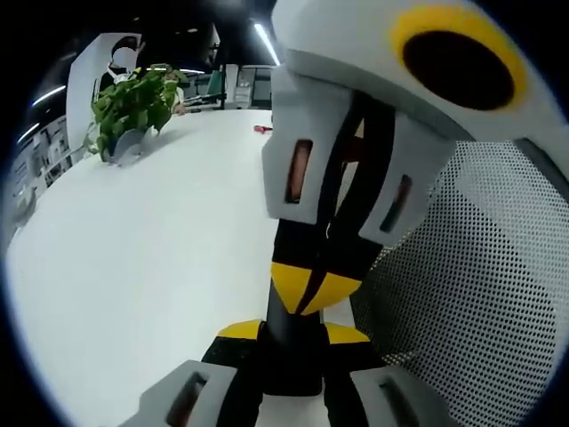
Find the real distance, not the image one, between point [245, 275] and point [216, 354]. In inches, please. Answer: 3.5 inches.
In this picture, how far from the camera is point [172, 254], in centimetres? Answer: 15.3 centimetres.
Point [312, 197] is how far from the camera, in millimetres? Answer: 86 millimetres.
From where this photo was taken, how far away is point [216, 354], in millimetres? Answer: 66 millimetres.
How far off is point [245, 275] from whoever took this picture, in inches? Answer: 6.0 inches.
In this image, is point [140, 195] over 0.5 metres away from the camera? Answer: No.
